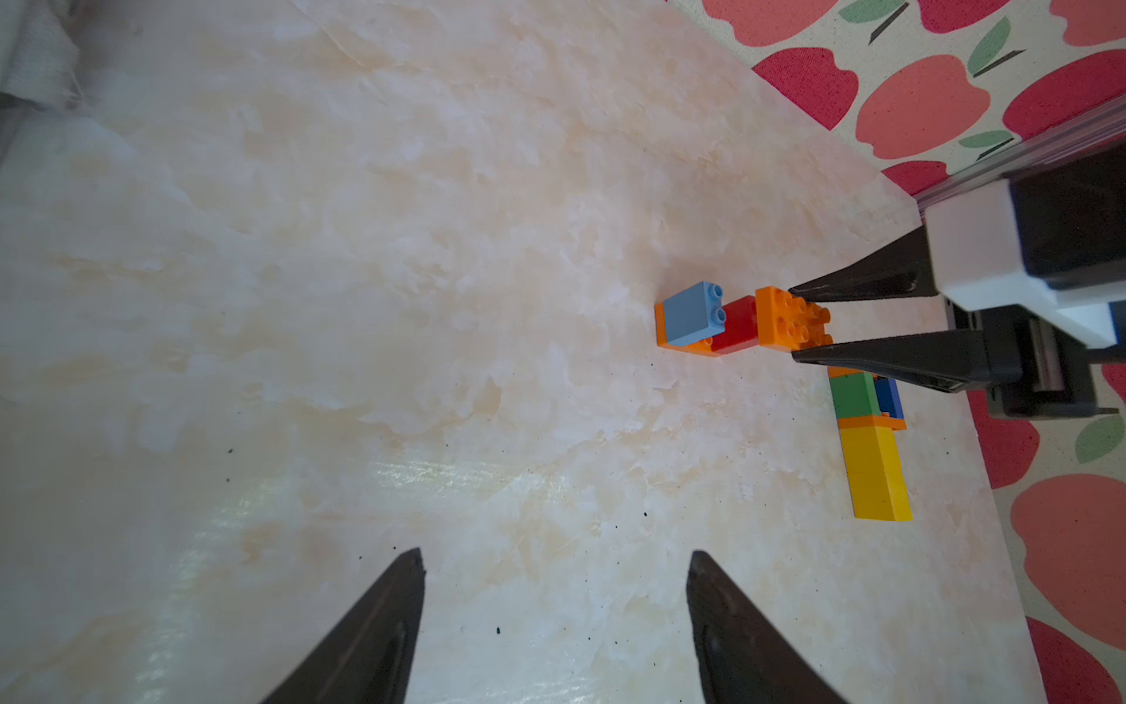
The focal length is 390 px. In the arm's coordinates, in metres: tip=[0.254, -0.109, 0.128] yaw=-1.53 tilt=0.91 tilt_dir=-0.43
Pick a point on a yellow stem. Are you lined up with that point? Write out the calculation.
Yellow stem: pixel (874, 473)
Spot straight below the gripper: (435, 523)
Gap right in the picture ≈ 0.386 m
Gap up in the picture ≈ 0.021 m
Picture right, in the arm's axes = (cos(yaw), sin(yaw)) = (cos(-1.53), sin(-1.53)) = (0.041, -0.999)
Picture up, in the arm's axes = (-sin(yaw), cos(yaw)) = (0.999, 0.041)
Move = gap right × picture right + gap up × picture up = 0.386 × (0.041, -0.999) + 0.021 × (0.999, 0.041) = (0.037, -0.385) m
Goal = tip + move = (0.254, -0.109) + (0.037, -0.385) = (0.291, -0.494) m
Distance to move = √(0.037² + (-0.385)²) = 0.387 m
Lined up (within 0.02 m)? 0.387 ≥ 0.02, so no
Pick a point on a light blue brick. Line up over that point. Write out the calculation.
Light blue brick: pixel (691, 315)
Spot straight below the gripper: (435, 523)
Gap right in the picture ≈ 0.154 m
Gap up in the picture ≈ 0.119 m
Picture right, in the arm's axes = (cos(yaw), sin(yaw)) = (cos(-1.53), sin(-1.53)) = (0.041, -0.999)
Picture up, in the arm's axes = (-sin(yaw), cos(yaw)) = (0.999, 0.041)
Move = gap right × picture right + gap up × picture up = 0.154 × (0.041, -0.999) + 0.119 × (0.999, 0.041) = (0.125, -0.149) m
Goal = tip + move = (0.254, -0.109) + (0.125, -0.149) = (0.379, -0.258) m
Distance to move = √(0.125² + (-0.149)²) = 0.194 m
Lined up already (within 0.02 m)? 0.194 ≥ 0.02, so no
